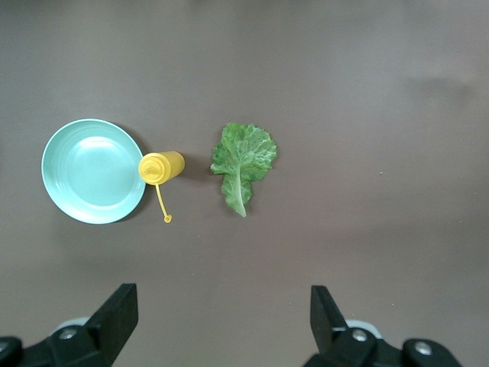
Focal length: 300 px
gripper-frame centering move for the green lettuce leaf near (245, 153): Right by 13 millimetres, up by 73 millimetres.
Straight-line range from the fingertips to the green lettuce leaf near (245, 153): 406 millimetres.
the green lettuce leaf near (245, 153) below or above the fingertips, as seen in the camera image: Above.
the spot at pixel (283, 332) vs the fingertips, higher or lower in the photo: Lower.
